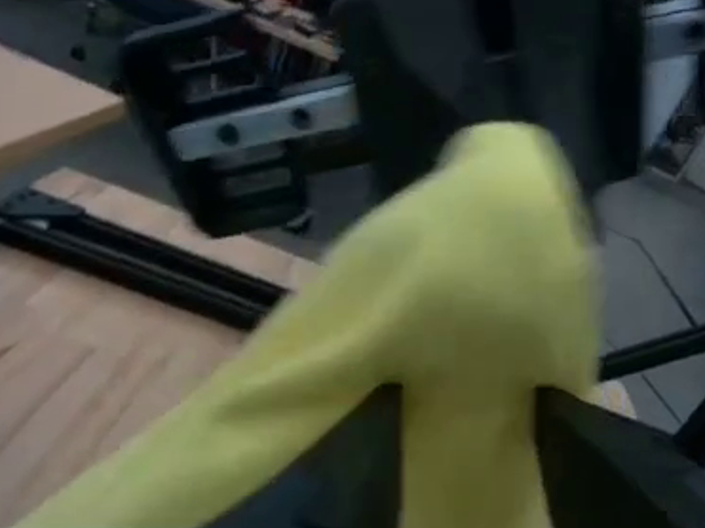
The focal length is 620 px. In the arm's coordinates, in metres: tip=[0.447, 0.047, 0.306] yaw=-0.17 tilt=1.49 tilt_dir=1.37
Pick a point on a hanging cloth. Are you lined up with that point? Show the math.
Hanging cloth: pixel (470, 344)
Going straight down, the gripper lands at: (484, 418)
Error right in the picture ≈ -0.009 m
Error up in the picture ≈ -0.003 m
Picture right, in the arm's axes = (cos(yaw), sin(yaw)) = (cos(-0.17), sin(-0.17)) = (0.986, -0.169)
Picture up, in the arm's axes = (-sin(yaw), cos(yaw)) = (0.169, 0.986)
Move = error right × picture right + error up × picture up = -0.009 × (0.986, -0.169) + (-0.003) × (0.169, 0.986) = (-0.009, -0.001) m
Target = tip + move = (0.447, 0.047) + (-0.009, -0.001) = (0.438, 0.046) m
Distance to move = √((-0.009)² + (-0.001)²) = 0.009 m
Lined up (within 0.02 m)? 0.009 < 0.02, so yes
